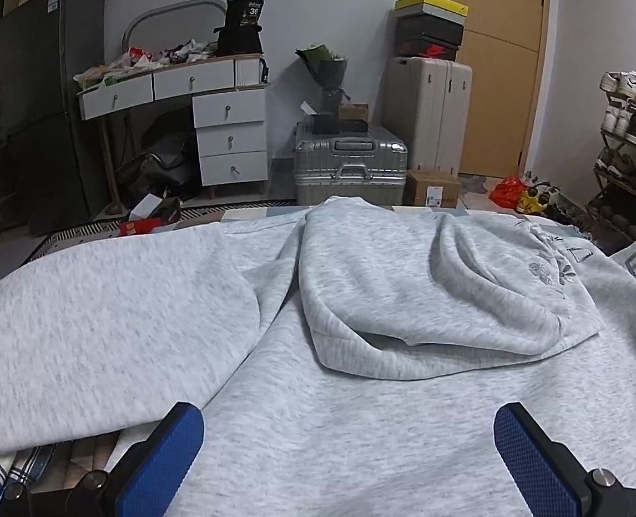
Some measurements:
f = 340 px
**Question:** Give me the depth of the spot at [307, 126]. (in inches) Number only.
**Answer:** 63.2

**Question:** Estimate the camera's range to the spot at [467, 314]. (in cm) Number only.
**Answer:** 22.9

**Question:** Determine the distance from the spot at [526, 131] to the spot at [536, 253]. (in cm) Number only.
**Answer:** 228.7

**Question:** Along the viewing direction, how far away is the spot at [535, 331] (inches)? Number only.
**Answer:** 8.6

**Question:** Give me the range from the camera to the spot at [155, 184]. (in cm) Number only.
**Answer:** 161.7

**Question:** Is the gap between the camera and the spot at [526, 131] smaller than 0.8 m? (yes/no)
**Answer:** No.

